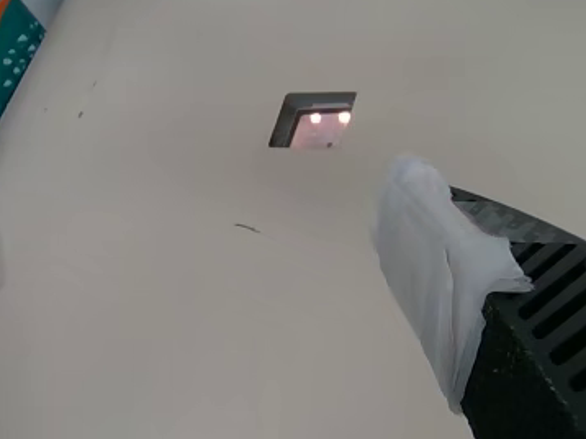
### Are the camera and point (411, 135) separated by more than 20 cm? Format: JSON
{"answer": true}

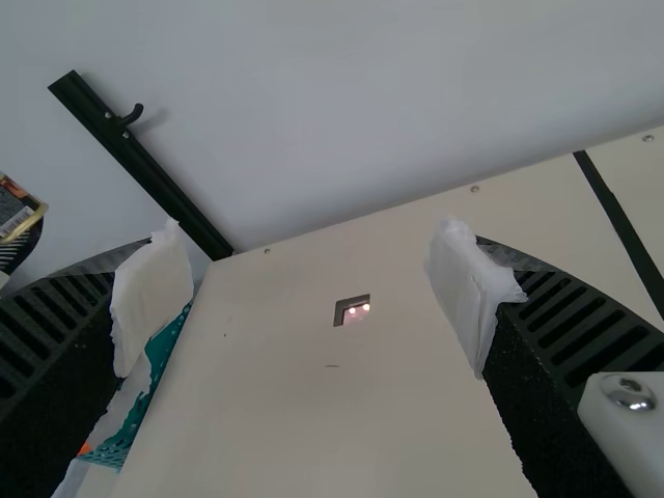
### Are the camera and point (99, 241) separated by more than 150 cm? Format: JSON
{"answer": false}

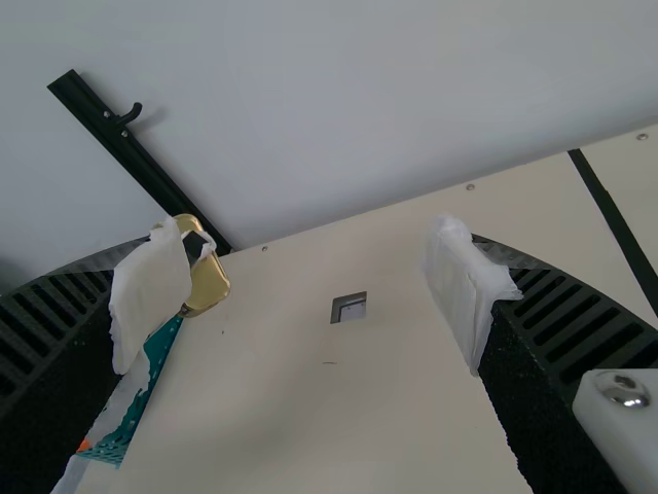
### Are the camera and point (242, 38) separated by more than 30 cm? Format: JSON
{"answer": true}

